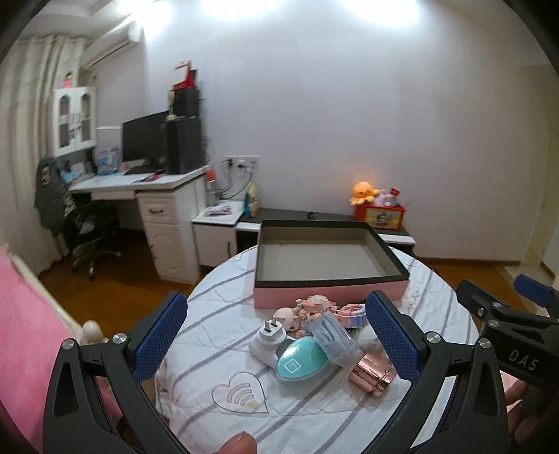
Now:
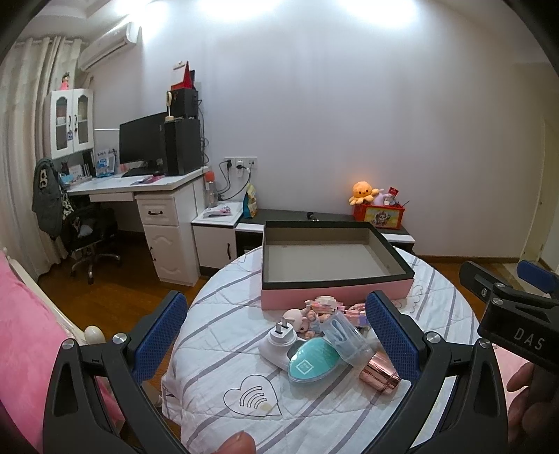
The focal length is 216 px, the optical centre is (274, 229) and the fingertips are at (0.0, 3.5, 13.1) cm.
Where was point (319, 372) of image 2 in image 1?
[307, 371]
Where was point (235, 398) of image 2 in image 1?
[223, 394]
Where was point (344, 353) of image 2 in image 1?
[333, 353]
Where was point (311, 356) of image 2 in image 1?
[300, 355]
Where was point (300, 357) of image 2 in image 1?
[289, 355]
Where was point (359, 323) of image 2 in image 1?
[350, 324]
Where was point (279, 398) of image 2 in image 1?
[266, 396]
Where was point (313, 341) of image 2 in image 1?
[302, 340]
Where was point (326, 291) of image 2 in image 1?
[320, 291]
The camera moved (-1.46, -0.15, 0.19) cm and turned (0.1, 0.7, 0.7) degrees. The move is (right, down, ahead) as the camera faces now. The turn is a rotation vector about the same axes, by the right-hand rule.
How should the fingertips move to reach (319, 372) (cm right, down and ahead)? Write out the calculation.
Match in image 1: (307, 371)
Lens distortion: too large to triangulate
Depth by eye ≈ 20.8 cm
Right of the camera ≈ 5.3 cm
Down from the camera ≈ 16.7 cm
Offset = (right, down, depth) − fingertips = (5.3, 16.7, 20.8) − (0.0, 3.5, 13.1) = (5.3, 13.2, 7.7) cm
Between the fingers? no
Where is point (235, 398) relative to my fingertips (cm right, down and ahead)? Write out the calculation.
Match in image 1: (223, 394)
Lens distortion: too large to triangulate
Depth by eye ≈ 19.5 cm
Right of the camera ≈ -4.6 cm
Down from the camera ≈ 20.1 cm
Offset = (right, down, depth) − fingertips = (-4.6, 20.1, 19.5) − (0.0, 3.5, 13.1) = (-4.6, 16.6, 6.4) cm
Between the fingers? no
